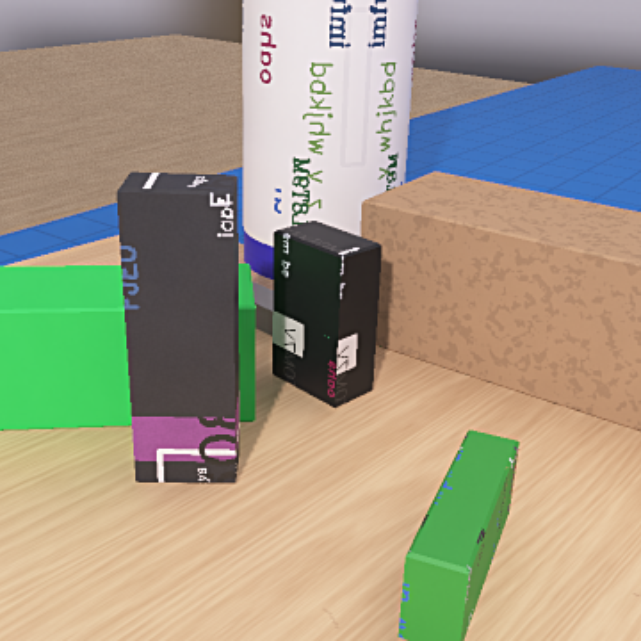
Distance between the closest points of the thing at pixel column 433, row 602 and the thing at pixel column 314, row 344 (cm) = 6
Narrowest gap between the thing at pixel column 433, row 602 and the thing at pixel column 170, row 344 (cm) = 6
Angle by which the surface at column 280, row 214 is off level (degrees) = 90
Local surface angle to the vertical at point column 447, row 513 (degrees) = 90
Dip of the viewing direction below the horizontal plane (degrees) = 24
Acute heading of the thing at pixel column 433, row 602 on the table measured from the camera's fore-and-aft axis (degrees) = 22
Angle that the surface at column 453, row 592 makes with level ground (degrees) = 90
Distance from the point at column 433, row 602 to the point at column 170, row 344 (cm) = 9
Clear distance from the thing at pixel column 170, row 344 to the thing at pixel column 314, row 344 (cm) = 4
